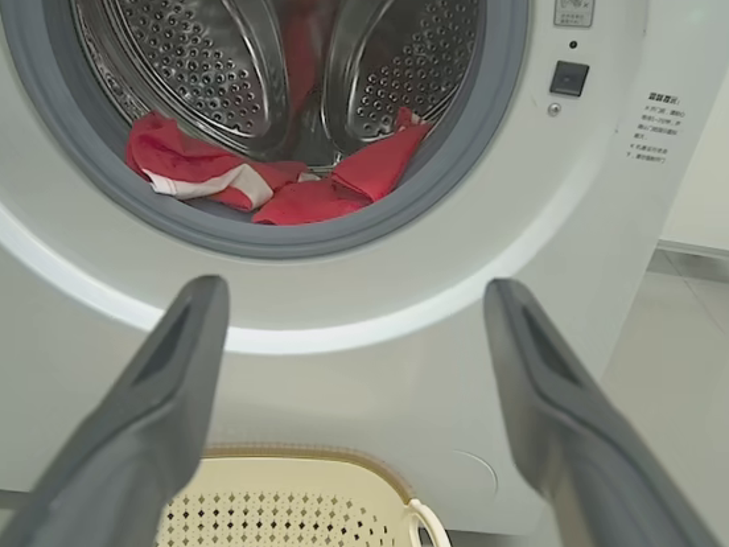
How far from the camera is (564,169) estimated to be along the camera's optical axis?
0.42m

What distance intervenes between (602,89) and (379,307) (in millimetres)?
214

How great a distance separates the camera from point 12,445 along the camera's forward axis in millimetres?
554

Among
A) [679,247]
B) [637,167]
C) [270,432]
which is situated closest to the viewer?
[637,167]

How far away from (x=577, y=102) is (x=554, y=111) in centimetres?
1.6

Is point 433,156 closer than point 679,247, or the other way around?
point 433,156

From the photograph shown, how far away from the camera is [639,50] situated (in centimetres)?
37.5

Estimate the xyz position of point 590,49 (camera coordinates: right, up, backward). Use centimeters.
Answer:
(13.9, 13.6, -38.4)

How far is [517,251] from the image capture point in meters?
0.45

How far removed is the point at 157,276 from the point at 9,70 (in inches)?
6.62

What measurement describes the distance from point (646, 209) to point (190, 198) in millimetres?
314

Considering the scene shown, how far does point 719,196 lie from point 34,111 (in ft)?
3.60

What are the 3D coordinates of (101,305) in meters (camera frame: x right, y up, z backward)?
(-0.192, -0.024, -0.476)

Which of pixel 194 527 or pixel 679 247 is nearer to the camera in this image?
pixel 194 527

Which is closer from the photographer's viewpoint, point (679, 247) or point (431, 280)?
point (431, 280)

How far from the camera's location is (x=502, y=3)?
0.37m

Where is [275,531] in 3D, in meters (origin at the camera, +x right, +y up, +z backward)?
(-0.074, -0.216, -0.552)

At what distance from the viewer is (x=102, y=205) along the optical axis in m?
0.45

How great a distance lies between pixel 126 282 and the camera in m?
0.47

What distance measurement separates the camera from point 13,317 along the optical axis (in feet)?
1.60

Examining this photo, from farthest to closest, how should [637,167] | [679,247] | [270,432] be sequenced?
[679,247] > [270,432] > [637,167]

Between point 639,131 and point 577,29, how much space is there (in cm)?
7.5

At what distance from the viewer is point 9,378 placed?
0.52 m
